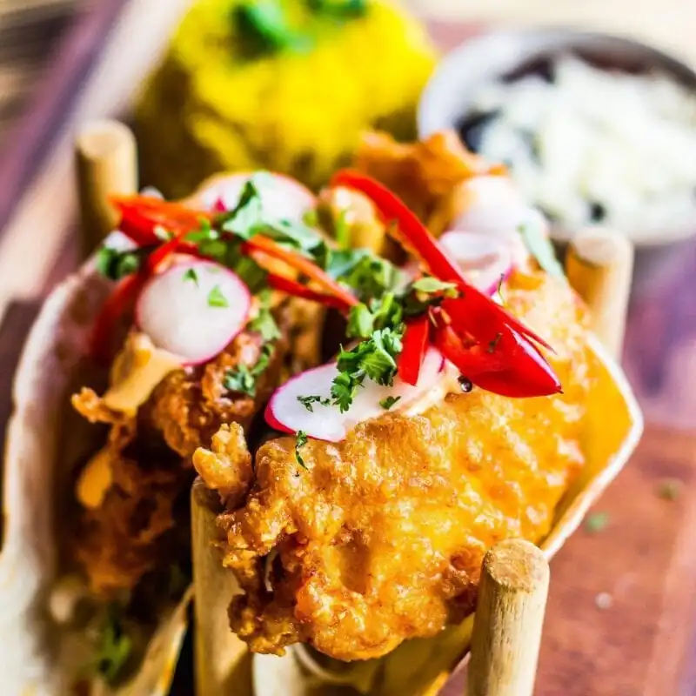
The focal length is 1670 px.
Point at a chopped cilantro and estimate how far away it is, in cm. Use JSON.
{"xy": [366, 364], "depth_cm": 27.9}
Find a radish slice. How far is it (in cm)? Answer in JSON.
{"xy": [358, 411], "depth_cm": 27.9}
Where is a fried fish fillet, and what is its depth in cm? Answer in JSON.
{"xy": [402, 505], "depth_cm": 27.6}
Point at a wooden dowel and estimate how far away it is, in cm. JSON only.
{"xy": [103, 176], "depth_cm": 35.4}
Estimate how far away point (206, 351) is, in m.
0.302
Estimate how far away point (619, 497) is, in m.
0.371
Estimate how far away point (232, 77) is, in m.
0.451
